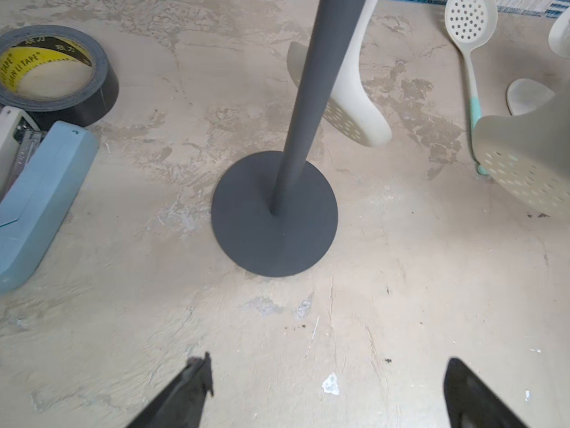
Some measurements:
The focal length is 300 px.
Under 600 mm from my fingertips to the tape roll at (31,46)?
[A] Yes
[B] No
A
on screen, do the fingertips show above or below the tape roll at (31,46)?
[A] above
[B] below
B
